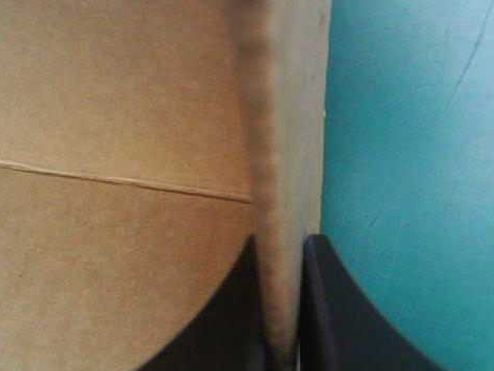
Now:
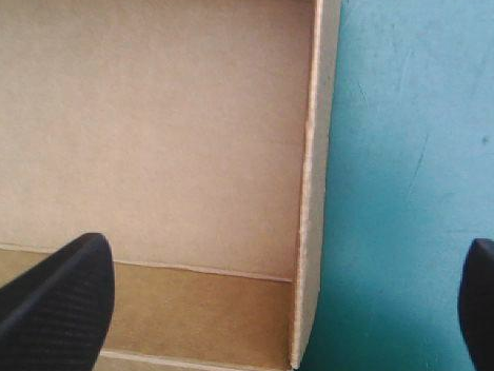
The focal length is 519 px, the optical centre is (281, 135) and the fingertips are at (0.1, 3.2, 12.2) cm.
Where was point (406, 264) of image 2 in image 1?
[446, 190]
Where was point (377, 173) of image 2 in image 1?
[410, 63]
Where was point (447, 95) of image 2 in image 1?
out of view
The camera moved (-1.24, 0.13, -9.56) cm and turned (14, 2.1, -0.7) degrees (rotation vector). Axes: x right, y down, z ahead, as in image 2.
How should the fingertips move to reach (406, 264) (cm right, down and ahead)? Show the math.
In image 1: (446, 190)
Lens distortion: small
Corrected for the turn = (446, 190) rotated by (-14, -2.1, 0.7) degrees = (433, 325)
Disparity in y = 325 − 264 = 61 px
Pixels from centre = 325 − 135 = 190 px
Depth = (focal length × move down − pixels from centre × move ahead) ÷ disparity = (519 × 0.13 − 190 × (-9.56)) ÷ 61 = (67.47 − (-1816.4)) ÷ 61 = 1883.87 ÷ 61 = 30.9 cm
Right of the camera = (x − centre x) × depth ÷ focal length = (406 − 281) × 30.9 ÷ 519 = 7.4 cm
Down from the camera = (y − centre y) × depth ÷ focal length = (264 − 135) × 30.9 ÷ 519 = 7.7 cm
Offset = (right, down, depth) − fingertips = (7.4, 7.7, 30.9) − (0.1, 3.2, 12.2) = (7.3, 4.5, 18.7) cm
Between the fingers? no
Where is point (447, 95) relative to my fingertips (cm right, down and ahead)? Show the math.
In image 1: out of view, so can't triangulate
Depth by eye ≈ 30.5 cm
Right of the camera = (x − centre x) × depth ÷ focal length = (447 − 281) × 30.5 ÷ 519 = 9.8 cm
Down from the camera = (y − centre y) × depth ÷ focal length = (95 − 135) × 30.5 ÷ 519 = -2.4 cm
Offset = (right, down, depth) − fingertips = (9.8, -2.4, 30.5) − (0.1, 3.2, 12.2) = (9.7, -5.6, 18.3) cm
Between the fingers? no
